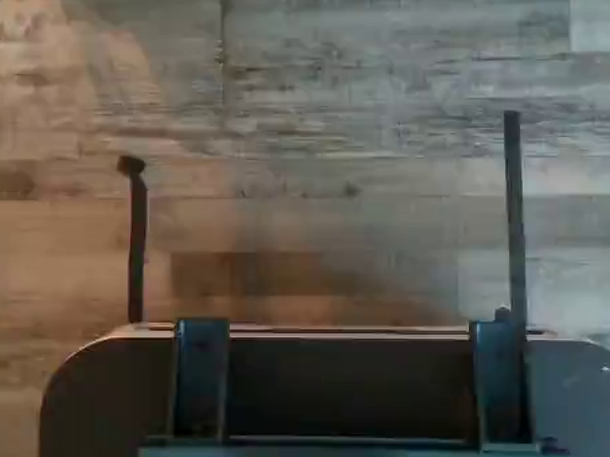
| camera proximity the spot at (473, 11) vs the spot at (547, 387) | The spot at (547, 387). |
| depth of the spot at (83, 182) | 99.4cm. |
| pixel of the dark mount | (345, 416) |
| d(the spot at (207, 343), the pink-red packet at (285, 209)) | No pink-red packet visible. |
